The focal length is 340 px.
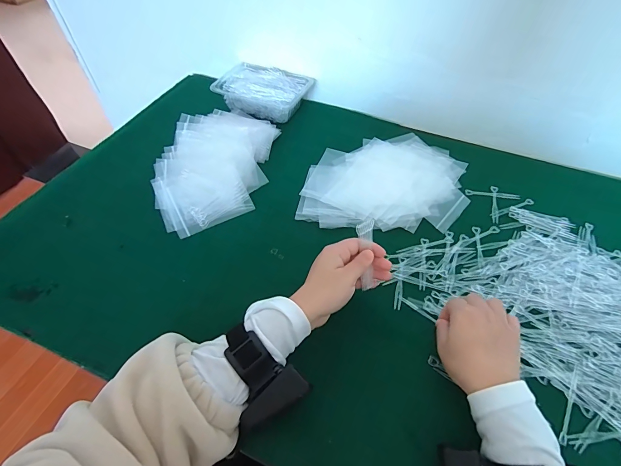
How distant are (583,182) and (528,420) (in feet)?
1.586

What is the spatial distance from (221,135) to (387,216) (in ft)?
1.006

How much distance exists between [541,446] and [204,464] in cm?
28.8

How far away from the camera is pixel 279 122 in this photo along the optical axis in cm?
65.0

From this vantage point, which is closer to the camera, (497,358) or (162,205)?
(497,358)

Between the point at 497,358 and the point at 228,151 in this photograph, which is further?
the point at 228,151

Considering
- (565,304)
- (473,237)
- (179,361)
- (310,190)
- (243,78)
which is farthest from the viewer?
(243,78)

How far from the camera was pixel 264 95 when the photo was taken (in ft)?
2.093

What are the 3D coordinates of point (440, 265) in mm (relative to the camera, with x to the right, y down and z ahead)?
(181, 46, 467)

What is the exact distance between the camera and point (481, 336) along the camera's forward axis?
33.2 cm

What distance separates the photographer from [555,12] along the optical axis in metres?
0.557

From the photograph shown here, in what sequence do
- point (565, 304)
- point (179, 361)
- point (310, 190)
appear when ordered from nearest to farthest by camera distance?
1. point (179, 361)
2. point (565, 304)
3. point (310, 190)

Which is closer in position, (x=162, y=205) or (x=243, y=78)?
(x=162, y=205)

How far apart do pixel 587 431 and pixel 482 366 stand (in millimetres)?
148

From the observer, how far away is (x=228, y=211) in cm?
51.9

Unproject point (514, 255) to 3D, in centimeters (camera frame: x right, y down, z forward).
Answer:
(28.7, 3.2, 47.2)

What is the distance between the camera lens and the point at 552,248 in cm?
47.5

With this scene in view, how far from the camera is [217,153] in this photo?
551 mm

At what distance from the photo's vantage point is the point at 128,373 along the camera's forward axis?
12.12 inches

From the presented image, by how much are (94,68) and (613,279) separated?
1.184m

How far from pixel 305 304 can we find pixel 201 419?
0.140 meters

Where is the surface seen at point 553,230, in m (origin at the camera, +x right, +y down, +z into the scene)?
(0.365, -0.004, 0.504)

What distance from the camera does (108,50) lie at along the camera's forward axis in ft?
2.905
